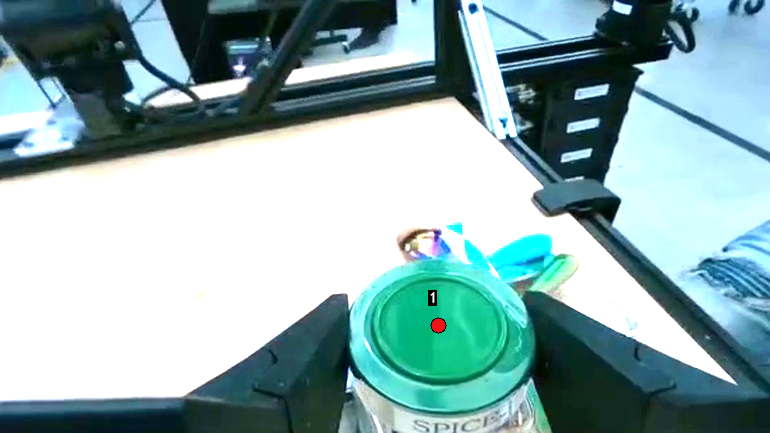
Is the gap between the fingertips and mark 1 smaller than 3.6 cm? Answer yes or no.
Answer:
yes
